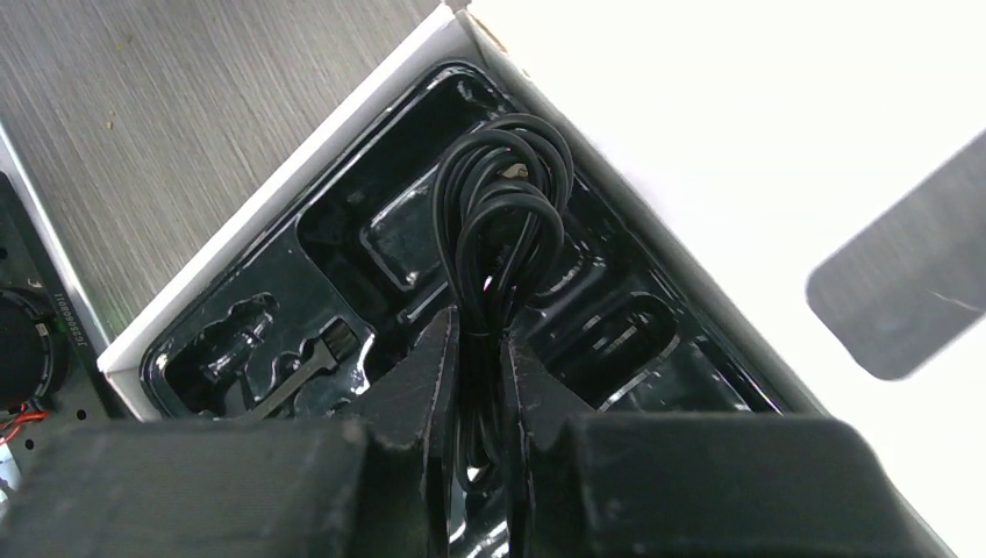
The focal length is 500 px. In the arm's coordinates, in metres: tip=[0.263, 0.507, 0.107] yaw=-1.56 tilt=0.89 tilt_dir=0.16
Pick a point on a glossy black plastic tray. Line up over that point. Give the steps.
Glossy black plastic tray: pixel (390, 238)
Spot straight below the gripper: (497, 330)
Error right in the picture: about -0.056 m
Error up in the picture: about 0.035 m
Picture right, in the arm's axes = (cos(yaw), sin(yaw)) = (cos(-1.56), sin(-1.56)) = (0.011, -1.000)
Picture up, in the arm's axes = (-sin(yaw), cos(yaw)) = (1.000, 0.011)
Move = error right * picture right + error up * picture up = -0.056 * (0.011, -1.000) + 0.035 * (1.000, 0.011) = (0.034, 0.056) m
Goal = tip + move = (0.263, 0.507) + (0.034, 0.056) = (0.297, 0.563) m
Length of the move = sqrt(0.034^2 + 0.056^2) = 0.066 m
Lined up before the move (within 0.02 m)? 0.066 >= 0.02, so no
